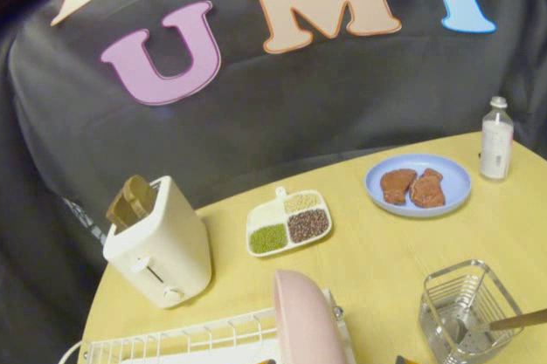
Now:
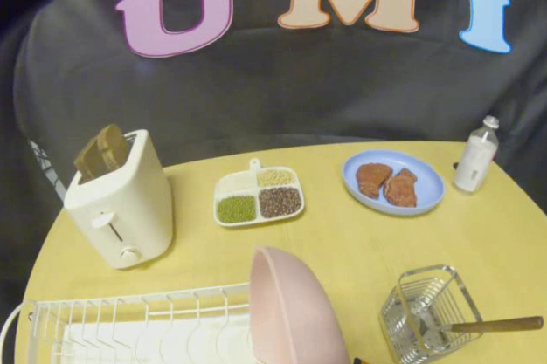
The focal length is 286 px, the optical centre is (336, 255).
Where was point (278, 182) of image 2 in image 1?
[304, 206]
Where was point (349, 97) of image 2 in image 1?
[358, 109]
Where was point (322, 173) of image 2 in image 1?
[347, 189]
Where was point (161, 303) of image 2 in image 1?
[205, 333]
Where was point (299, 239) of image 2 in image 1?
[331, 258]
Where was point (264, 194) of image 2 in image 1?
[292, 220]
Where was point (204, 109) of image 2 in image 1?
[223, 147]
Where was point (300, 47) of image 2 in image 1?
[295, 69]
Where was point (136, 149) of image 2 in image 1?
[162, 195]
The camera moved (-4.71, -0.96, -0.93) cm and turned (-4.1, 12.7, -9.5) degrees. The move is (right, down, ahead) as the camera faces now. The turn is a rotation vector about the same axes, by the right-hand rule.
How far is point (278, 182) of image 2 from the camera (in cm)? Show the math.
Same point in image 1: (304, 206)
Lens distortion: too large to triangulate
Depth by eye ≈ 54.3 cm
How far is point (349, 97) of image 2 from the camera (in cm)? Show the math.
Same point in image 1: (358, 109)
Lens distortion: too large to triangulate
Depth by eye ≈ 66.8 cm
